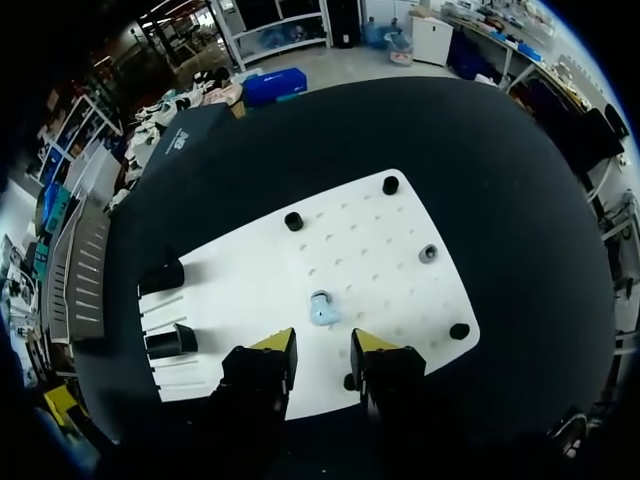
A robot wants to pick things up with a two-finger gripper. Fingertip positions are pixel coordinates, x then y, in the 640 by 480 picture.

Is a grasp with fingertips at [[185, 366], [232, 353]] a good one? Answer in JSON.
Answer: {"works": false, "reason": "slips"}

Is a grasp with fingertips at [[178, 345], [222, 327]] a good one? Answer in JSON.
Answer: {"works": true}

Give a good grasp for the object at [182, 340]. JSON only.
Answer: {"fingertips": [[186, 299], [210, 377]]}

